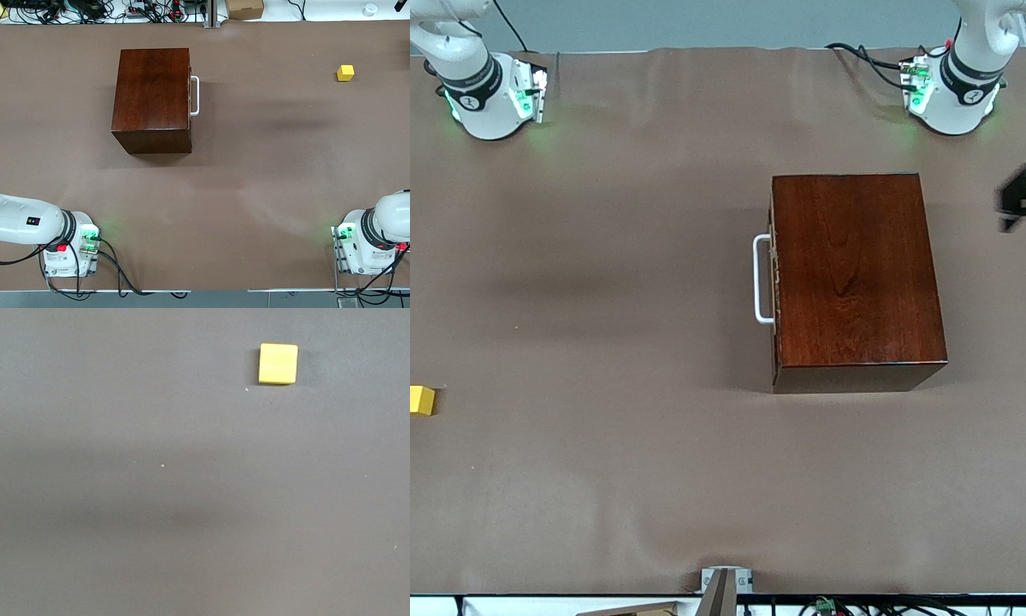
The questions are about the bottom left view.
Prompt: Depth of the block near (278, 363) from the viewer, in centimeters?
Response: 52.9 cm, roughly.

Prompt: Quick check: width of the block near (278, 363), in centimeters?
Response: That'd be about 5.2 cm.

